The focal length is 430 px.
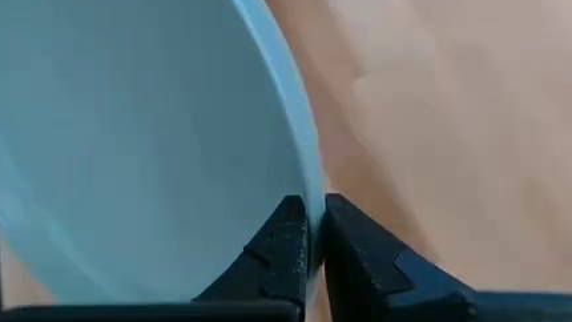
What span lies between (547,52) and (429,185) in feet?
0.352

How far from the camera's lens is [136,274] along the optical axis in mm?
169

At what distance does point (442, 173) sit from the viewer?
278mm

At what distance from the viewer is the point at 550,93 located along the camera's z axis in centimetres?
25.9

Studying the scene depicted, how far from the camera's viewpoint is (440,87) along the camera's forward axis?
0.939 ft

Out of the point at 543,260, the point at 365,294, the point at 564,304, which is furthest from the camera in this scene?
the point at 543,260

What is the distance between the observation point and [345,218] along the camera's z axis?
89 millimetres

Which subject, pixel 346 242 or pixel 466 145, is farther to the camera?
pixel 466 145

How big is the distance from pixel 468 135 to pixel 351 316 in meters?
0.228

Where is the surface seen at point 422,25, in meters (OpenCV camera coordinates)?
(0.094, -0.094, 0.298)

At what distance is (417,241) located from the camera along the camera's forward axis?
0.914ft

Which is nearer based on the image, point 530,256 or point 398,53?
point 530,256

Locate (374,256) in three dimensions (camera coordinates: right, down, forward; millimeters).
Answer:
(15, 16, 73)

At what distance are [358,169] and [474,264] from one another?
0.300 ft

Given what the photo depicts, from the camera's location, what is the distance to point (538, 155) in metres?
0.258

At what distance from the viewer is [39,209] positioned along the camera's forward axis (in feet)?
0.580

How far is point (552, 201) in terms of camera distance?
0.251 m

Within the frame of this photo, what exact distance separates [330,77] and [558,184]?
0.523 feet

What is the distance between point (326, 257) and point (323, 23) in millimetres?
270

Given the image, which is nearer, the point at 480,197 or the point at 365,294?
the point at 365,294

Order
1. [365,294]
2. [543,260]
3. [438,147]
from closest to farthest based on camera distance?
[365,294] → [543,260] → [438,147]

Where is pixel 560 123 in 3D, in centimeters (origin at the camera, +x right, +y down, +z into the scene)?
(16.0, -2.2, 25.5)
